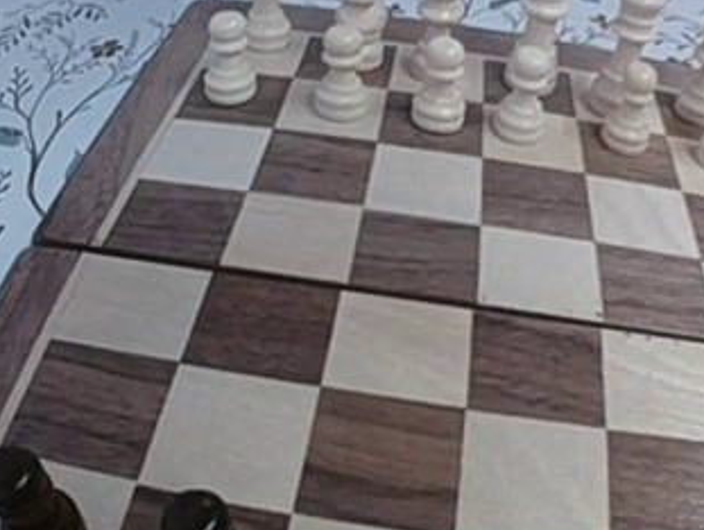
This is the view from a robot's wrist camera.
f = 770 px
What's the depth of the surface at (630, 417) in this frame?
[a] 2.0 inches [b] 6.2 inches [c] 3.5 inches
b
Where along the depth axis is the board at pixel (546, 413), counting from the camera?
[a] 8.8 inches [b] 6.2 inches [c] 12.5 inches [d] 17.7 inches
b
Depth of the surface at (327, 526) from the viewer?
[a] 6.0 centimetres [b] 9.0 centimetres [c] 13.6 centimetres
c
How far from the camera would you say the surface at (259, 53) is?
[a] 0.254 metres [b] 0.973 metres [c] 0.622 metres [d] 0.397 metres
a
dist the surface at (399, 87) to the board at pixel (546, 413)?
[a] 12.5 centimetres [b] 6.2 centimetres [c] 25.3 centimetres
a
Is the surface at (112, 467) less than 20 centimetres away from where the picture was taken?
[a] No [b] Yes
b
